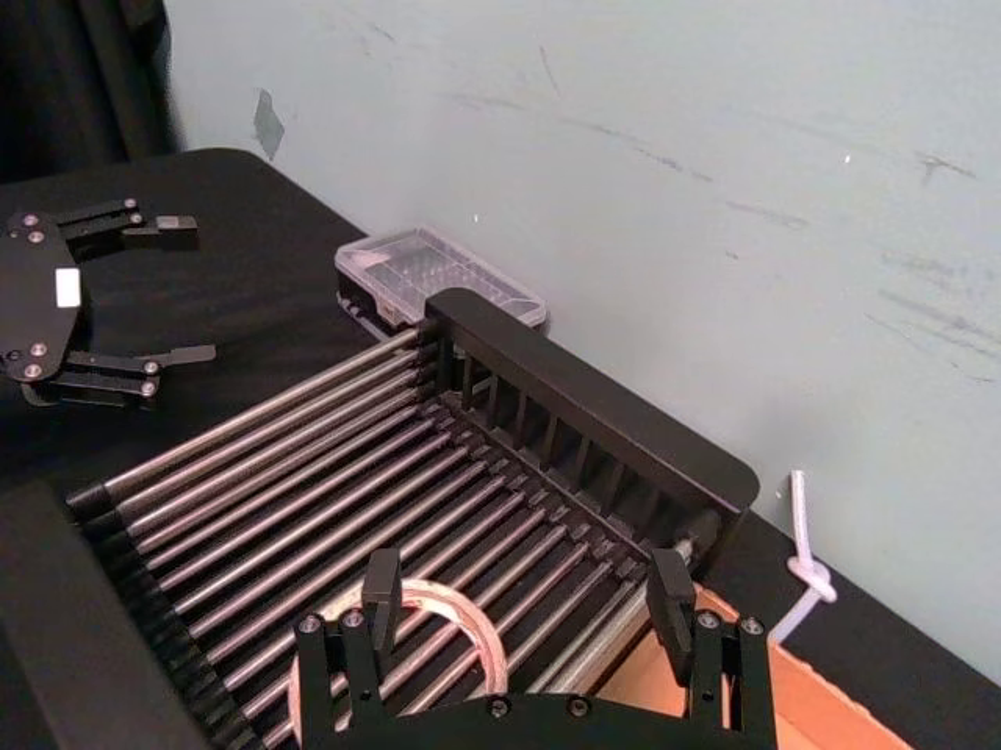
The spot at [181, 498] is 45 millimetres above the table.
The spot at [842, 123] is 220 millimetres above the table.
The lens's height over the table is 295 millimetres.
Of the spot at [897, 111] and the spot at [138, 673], the spot at [897, 111] is higher.
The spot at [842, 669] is 0 millimetres above the table.
